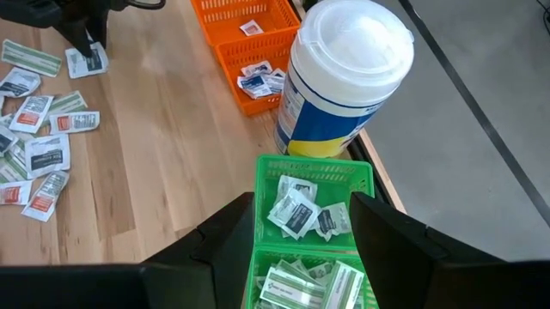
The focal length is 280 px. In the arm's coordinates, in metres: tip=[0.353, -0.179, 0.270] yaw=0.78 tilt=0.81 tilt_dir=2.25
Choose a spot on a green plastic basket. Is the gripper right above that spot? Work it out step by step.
Green plastic basket: pixel (342, 176)
Where the gripper would land: (267, 255)
Error right in the picture ≈ 0.106 m
Error up in the picture ≈ 0.110 m
Picture right, in the arm's axes = (cos(yaw), sin(yaw)) = (cos(0.78), sin(0.78)) = (0.711, 0.703)
Picture up, in the arm's axes = (-sin(yaw), cos(yaw)) = (-0.703, 0.711)
Move = error right · picture right + error up · picture up = 0.106 · (0.711, 0.703) + 0.110 · (-0.703, 0.711) = (-0.002, 0.153) m
Goal = tip + move = (0.353, -0.179) + (-0.002, 0.153) = (0.351, -0.026) m
Length of the move = √((-0.002)² + 0.153²) = 0.153 m
Lined up (within 0.02 m)? 0.153 ≥ 0.02, so no
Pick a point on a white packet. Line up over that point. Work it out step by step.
White packet: pixel (39, 209)
Where the gripper would land: (267, 255)
Error right in the picture ≈ -0.285 m
Error up in the picture ≈ 0.054 m
Picture right, in the arm's axes = (cos(yaw), sin(yaw)) = (cos(0.78), sin(0.78)) = (0.711, 0.703)
Picture up, in the arm's axes = (-sin(yaw), cos(yaw)) = (-0.703, 0.711)
Move = error right · picture right + error up · picture up = -0.285 · (0.711, 0.703) + 0.054 · (-0.703, 0.711) = (-0.241, -0.162) m
Goal = tip + move = (0.353, -0.179) + (-0.241, -0.162) = (0.112, -0.341) m
Length of the move = √((-0.241)² + (-0.162)²) = 0.290 m
Lined up before moving (within 0.02 m)? 0.290 ≥ 0.02, so no
